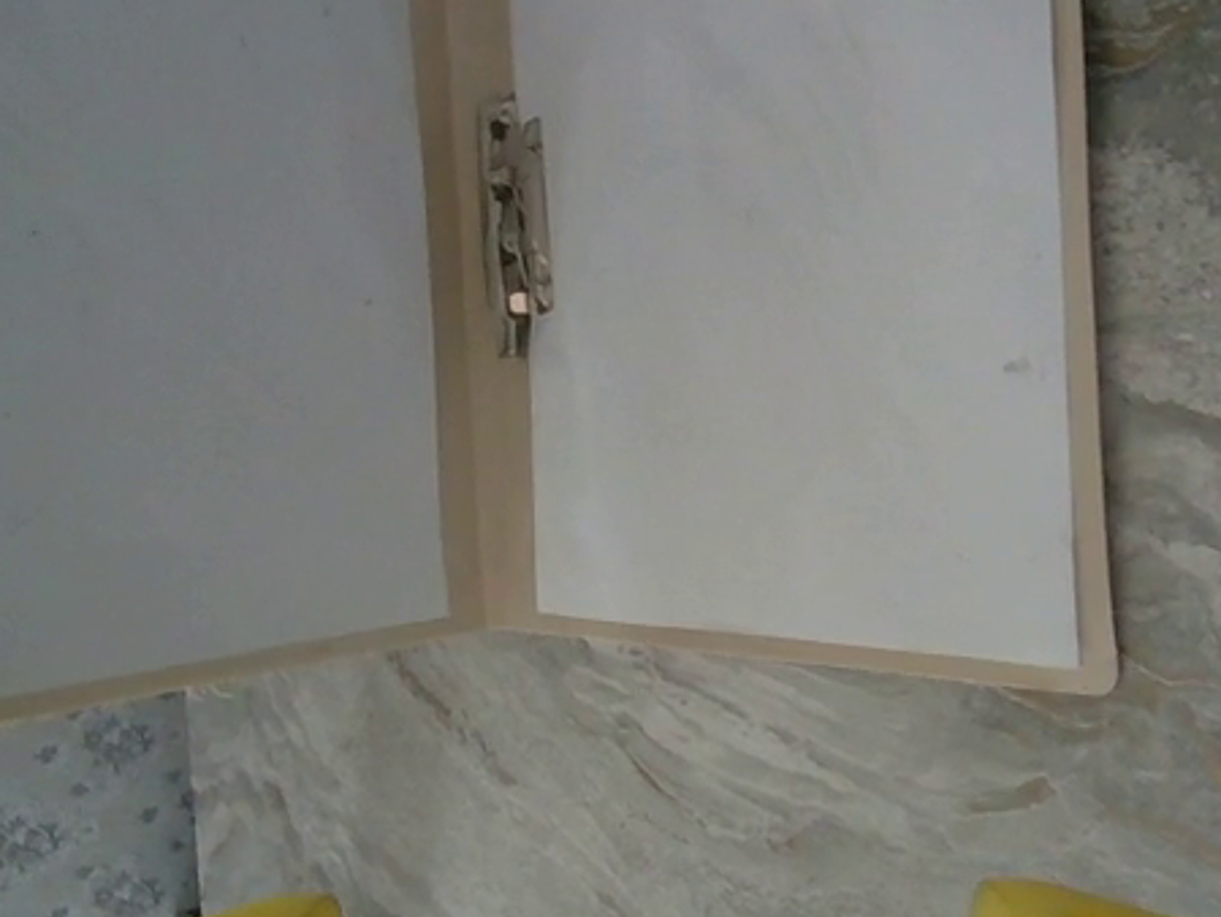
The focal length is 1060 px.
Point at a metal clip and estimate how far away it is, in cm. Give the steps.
Position in the image: (514, 166)
Endpoints: (508, 98), (524, 355)
Size in the image = sqrt((524 - 508)^2 + (355 - 98)^2) = 257 px
True size: about 9.7 cm
Depth = focal length * true size / size in the image = 1060 * 9.7 / 257 = 40.0 cm
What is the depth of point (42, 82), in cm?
28.9
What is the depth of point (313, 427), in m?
0.358
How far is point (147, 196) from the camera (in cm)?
31.2
